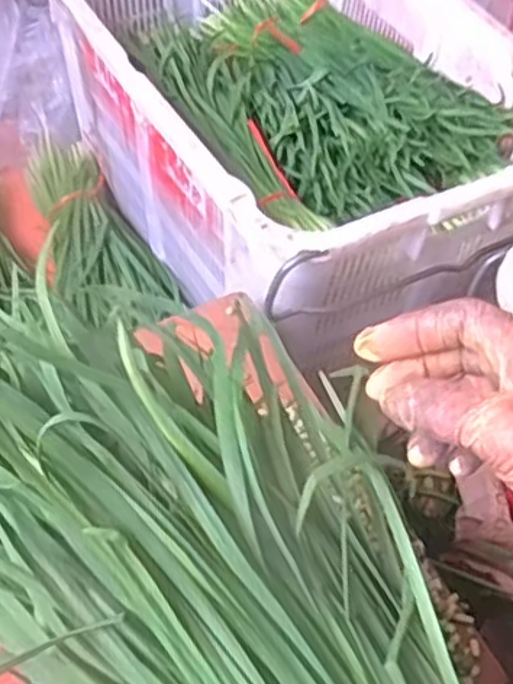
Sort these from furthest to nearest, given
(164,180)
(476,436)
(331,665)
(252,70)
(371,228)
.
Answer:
(252,70), (164,180), (371,228), (331,665), (476,436)

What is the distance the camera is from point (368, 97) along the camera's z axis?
1044mm

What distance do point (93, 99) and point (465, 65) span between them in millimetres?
517

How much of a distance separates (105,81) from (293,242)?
447 millimetres

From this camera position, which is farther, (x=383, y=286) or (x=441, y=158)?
(x=441, y=158)

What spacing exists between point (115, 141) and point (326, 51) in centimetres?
31.8

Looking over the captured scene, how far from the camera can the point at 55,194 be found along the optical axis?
126.7cm

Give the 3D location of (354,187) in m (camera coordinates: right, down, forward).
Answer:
(0.121, -0.189, 1.014)

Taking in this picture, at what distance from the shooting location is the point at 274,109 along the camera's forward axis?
3.490ft

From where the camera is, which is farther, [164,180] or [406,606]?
[164,180]

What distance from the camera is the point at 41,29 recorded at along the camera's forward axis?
1.309 m

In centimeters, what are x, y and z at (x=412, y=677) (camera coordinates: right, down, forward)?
(7.5, 16.3, 39.0)

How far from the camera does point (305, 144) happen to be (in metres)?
1.007

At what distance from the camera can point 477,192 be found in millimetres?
856

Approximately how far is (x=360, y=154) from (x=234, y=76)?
0.223 metres

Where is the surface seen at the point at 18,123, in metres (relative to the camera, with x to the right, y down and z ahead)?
(-0.391, -0.358, 1.391)

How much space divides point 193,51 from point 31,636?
0.855 metres

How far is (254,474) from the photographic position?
395mm

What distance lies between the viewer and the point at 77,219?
1206mm

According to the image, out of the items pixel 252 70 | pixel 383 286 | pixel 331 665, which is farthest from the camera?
pixel 252 70

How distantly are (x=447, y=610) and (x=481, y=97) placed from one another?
719mm

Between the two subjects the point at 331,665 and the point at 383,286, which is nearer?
the point at 331,665

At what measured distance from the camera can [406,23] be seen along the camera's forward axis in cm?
120.8
